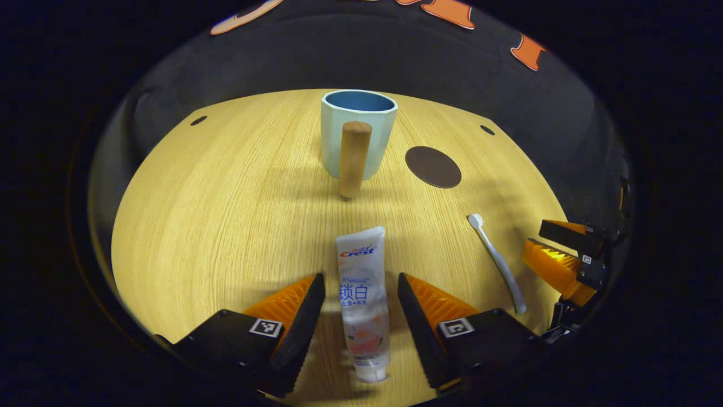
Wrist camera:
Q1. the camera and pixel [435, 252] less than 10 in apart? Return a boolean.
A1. true

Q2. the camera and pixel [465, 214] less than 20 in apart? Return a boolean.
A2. true

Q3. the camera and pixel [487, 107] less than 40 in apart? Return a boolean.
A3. true

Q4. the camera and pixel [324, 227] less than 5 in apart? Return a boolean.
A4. false

